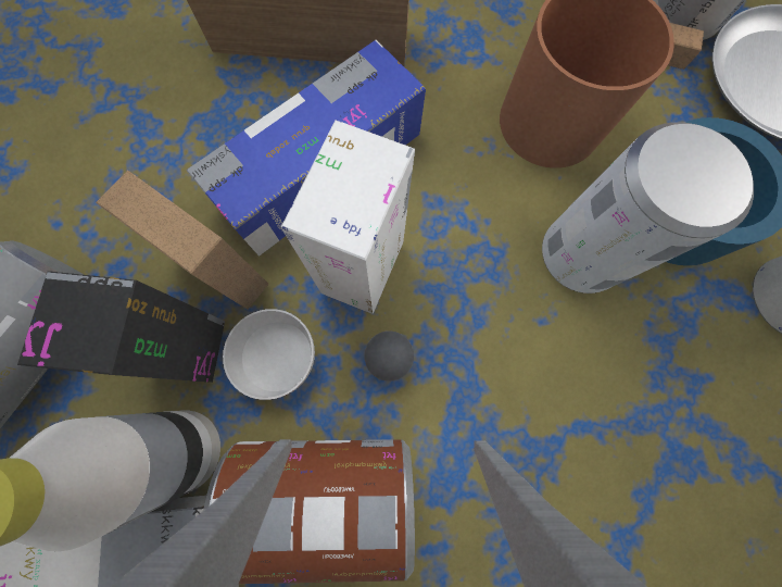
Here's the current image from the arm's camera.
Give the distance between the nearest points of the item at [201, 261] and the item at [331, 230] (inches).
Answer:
1.6
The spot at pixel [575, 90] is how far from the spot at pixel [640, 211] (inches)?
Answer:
4.2
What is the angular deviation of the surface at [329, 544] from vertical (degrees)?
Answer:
76
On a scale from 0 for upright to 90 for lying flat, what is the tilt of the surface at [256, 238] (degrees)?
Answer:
0
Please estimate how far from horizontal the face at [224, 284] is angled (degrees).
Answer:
90
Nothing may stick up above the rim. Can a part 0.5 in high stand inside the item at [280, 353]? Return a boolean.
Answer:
True
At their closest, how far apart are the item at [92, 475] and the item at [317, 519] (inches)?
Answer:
0.8
